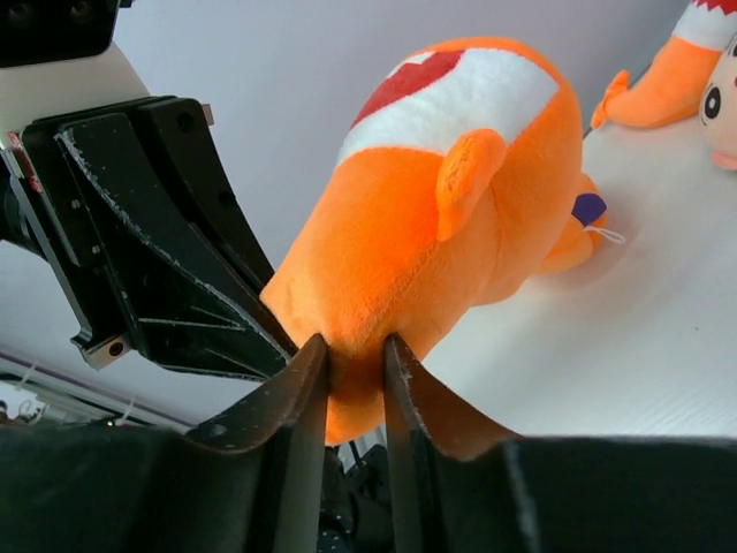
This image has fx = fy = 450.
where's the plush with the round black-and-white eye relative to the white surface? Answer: It's on the white surface, over at the right edge of the view.
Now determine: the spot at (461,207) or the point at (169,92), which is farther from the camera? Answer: The point at (169,92).
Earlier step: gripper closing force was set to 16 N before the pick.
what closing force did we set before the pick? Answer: The closing force was set to 16 N.
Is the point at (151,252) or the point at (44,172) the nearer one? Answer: The point at (44,172).
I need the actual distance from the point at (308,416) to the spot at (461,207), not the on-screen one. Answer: 3.5 in.
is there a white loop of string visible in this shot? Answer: Yes, there is.
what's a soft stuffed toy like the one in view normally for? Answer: Playing with or cuddling.
